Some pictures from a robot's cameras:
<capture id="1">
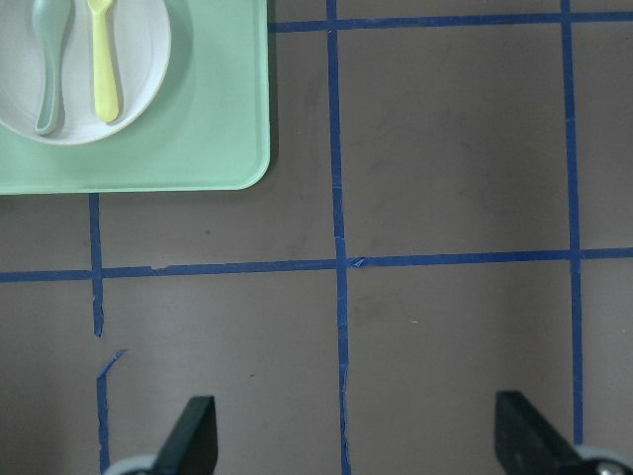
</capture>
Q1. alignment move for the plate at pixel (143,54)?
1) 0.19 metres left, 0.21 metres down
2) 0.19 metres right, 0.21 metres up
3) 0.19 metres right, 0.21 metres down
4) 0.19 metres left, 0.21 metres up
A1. 4)

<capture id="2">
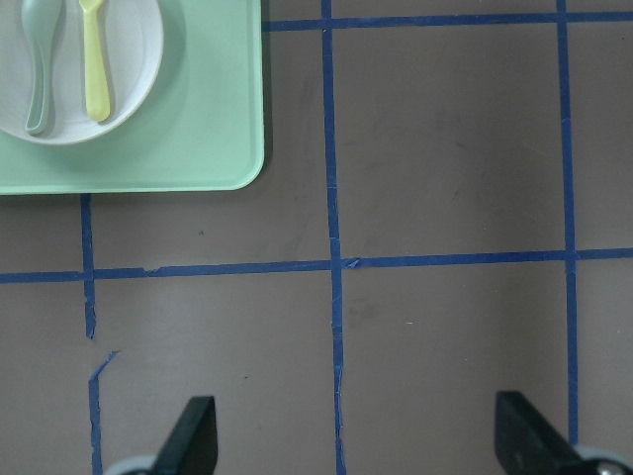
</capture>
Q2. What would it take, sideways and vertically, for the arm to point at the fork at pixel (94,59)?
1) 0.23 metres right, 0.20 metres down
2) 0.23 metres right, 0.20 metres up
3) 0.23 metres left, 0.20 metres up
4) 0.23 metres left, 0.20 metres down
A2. 3)

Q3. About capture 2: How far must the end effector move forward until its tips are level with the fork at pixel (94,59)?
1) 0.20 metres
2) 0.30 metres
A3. 2)

